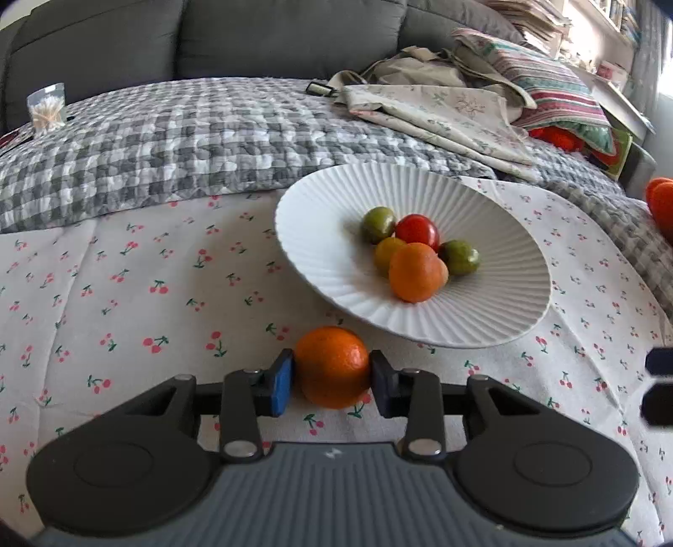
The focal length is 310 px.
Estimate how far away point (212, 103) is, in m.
0.33
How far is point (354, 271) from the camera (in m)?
0.21
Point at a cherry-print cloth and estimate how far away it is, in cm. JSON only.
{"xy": [113, 304], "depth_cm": 18.5}
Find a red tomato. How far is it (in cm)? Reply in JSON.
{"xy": [414, 228], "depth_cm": 23.1}
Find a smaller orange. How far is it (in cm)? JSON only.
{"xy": [417, 274], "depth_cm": 18.3}
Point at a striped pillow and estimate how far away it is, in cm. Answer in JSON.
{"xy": [566, 103], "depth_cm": 43.8}
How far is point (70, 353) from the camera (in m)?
0.15
